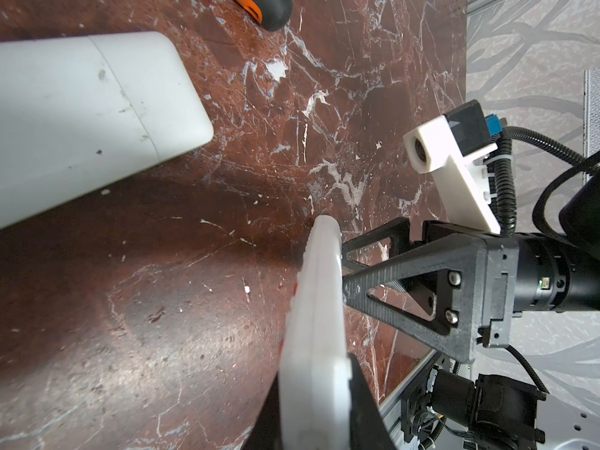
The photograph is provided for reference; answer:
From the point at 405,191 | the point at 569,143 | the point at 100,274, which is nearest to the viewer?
the point at 100,274

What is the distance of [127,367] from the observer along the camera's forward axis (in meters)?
0.140

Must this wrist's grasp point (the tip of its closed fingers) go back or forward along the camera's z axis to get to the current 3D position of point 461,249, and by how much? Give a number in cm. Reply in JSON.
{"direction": "forward", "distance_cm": 3.7}

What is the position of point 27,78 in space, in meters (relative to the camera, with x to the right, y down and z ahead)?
(-0.100, -0.050, 0.102)

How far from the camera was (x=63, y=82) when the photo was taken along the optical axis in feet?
0.353

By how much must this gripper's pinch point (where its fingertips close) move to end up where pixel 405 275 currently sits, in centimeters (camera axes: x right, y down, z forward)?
(5.5, -2.3, 5.0)

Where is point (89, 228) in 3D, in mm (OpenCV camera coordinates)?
(-99, 2, 129)

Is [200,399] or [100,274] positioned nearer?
[100,274]

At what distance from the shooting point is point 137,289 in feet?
0.466

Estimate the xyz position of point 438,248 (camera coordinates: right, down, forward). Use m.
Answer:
(0.080, 0.012, 0.139)

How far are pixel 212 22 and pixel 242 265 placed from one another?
150 mm

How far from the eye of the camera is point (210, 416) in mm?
170

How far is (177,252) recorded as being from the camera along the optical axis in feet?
0.507

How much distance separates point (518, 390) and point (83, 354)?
0.468m

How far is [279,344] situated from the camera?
0.679 ft

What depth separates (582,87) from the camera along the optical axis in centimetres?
47.9

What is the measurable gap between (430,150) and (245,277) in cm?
15.3

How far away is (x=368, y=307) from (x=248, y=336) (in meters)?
0.091

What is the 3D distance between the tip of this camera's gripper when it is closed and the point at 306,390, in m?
0.043

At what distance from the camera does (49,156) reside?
10.5 cm

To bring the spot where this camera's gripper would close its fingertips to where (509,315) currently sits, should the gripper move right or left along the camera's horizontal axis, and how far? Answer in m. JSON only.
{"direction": "right", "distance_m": 0.118}

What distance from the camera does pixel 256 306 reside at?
19.2 cm

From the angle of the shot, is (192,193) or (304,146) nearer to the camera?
(192,193)

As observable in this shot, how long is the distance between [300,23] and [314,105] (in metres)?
0.062

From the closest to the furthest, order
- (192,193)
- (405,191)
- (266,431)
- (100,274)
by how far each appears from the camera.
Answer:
(266,431)
(100,274)
(192,193)
(405,191)

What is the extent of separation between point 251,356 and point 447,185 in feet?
0.607

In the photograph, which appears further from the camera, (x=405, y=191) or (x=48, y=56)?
(x=405, y=191)
